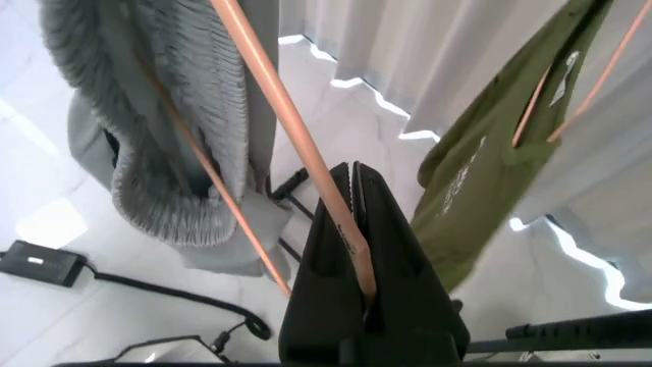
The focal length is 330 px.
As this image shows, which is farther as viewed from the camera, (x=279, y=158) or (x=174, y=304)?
(x=279, y=158)

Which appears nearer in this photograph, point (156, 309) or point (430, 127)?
point (156, 309)

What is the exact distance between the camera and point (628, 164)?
3.019 ft

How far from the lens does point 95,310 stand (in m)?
0.981

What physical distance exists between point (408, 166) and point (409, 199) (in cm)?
15.7

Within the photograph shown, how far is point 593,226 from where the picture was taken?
3.856 ft

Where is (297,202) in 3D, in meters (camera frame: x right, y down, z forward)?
(-0.092, 0.077, 1.257)

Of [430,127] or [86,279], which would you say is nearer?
[86,279]

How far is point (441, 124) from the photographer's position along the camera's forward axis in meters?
1.340

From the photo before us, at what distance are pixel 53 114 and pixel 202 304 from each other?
3.139 ft

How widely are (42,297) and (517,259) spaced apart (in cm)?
160.6

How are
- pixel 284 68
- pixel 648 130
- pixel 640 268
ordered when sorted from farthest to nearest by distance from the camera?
1. pixel 284 68
2. pixel 640 268
3. pixel 648 130

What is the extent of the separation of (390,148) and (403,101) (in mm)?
206

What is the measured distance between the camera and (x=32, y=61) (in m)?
1.373

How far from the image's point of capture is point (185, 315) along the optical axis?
3.323ft

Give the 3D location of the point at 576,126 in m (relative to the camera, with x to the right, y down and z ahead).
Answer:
(0.756, -0.163, 0.968)

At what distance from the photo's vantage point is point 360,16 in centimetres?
126.8

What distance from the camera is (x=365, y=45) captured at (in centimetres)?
137.7

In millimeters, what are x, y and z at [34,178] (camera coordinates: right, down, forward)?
(-1001, -9, 1137)

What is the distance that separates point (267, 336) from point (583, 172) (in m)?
1.110

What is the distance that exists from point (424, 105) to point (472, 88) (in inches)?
8.19

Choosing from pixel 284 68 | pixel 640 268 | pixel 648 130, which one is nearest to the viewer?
pixel 648 130

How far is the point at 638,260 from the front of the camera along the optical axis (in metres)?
1.106
